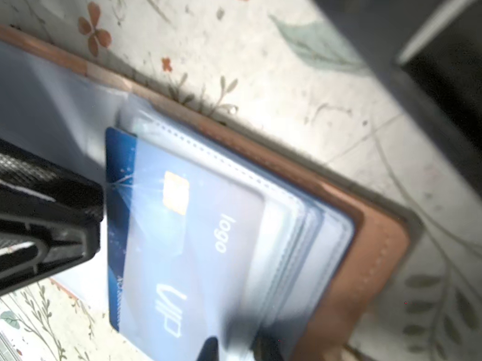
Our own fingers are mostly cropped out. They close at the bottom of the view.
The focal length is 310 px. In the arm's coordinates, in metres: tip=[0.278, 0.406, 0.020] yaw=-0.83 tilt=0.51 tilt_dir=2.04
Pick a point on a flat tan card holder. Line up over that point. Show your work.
Flat tan card holder: pixel (374, 255)
Going straight down, the gripper lands at: (246, 354)
Gap right in the image: about 0.031 m
Gap up in the image: about 0.040 m
Image right, in the arm's axes = (cos(yaw), sin(yaw)) = (cos(-0.83), sin(-0.83)) = (0.675, -0.738)
Image up, in the arm's axes = (-sin(yaw), cos(yaw)) = (0.738, 0.675)
Move = gap right * image right + gap up * image up = 0.031 * (0.675, -0.738) + 0.040 * (0.738, 0.675) = (0.050, 0.004) m
Goal = tip + move = (0.278, 0.406) + (0.050, 0.004) = (0.328, 0.410) m
Distance to move = sqrt(0.050^2 + 0.004^2) = 0.050 m
Lined up before the move (within 0.02 m)? 0.050 >= 0.02, so no
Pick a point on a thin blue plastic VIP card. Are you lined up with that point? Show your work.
Thin blue plastic VIP card: pixel (159, 244)
Going straight down, the gripper lands at: (246, 354)
Gap right in the image: about -0.032 m
Gap up in the image: about 0.027 m
Image right, in the arm's axes = (cos(yaw), sin(yaw)) = (cos(-0.83), sin(-0.83)) = (0.675, -0.738)
Image up, in the arm's axes = (-sin(yaw), cos(yaw)) = (0.738, 0.675)
Move = gap right * image right + gap up * image up = -0.032 * (0.675, -0.738) + 0.027 * (0.738, 0.675) = (-0.002, 0.042) m
Goal = tip + move = (0.278, 0.406) + (-0.002, 0.042) = (0.276, 0.448) m
Distance to move = sqrt((-0.002)^2 + 0.042^2) = 0.042 m
Lined up (within 0.02 m)? 0.042 >= 0.02, so no
